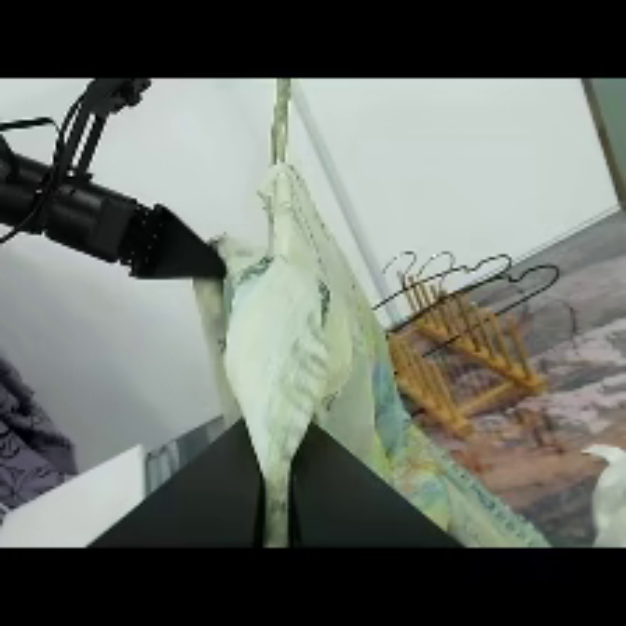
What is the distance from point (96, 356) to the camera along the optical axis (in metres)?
1.205

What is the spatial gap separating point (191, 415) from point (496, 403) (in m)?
0.636

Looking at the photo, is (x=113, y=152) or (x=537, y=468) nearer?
(x=537, y=468)

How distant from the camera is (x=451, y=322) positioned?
39.44 inches

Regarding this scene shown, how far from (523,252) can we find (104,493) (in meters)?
0.839

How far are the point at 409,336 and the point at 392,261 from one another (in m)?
0.192

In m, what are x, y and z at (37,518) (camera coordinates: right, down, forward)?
(-0.387, 0.286, 1.064)

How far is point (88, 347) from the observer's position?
1.199 meters

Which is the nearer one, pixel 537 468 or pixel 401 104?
pixel 537 468

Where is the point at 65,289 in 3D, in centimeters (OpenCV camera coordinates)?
(-36.8, -10.0, 114.6)

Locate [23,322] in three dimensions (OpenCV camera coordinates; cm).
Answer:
(-45.2, -4.1, 117.0)

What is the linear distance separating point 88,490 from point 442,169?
820 millimetres

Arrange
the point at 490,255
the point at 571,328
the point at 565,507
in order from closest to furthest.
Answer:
1. the point at 565,507
2. the point at 571,328
3. the point at 490,255

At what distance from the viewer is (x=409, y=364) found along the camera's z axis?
89.0 centimetres

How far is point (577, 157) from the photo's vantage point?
111.8 centimetres

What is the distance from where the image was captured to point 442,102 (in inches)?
42.61

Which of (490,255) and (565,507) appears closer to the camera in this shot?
(565,507)

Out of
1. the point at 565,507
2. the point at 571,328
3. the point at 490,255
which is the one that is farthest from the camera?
the point at 490,255

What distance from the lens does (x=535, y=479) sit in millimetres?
642

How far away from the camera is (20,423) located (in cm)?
115.0

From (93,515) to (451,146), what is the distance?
0.848 m

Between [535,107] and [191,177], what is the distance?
59.1 cm

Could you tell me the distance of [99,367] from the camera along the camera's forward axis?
1.214 meters
